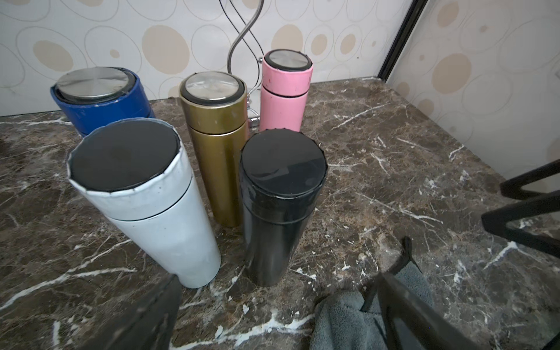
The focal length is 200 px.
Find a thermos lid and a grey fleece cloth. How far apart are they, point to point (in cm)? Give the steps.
Thermos lid: pixel (283, 59), depth ≈ 23.5 cm
Grey fleece cloth: pixel (348, 328), depth ≈ 22.0 cm
Gap across the image ≈ 30.3 cm
Depth gap = 23.5 - 22.0 = 1.5 cm
Straight-line distance = √(gap across the image² + depth gap²) = √(30.3² + 1.5²) = 30.3 cm
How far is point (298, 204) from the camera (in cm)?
12.3
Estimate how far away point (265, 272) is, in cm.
22.8
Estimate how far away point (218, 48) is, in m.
0.53
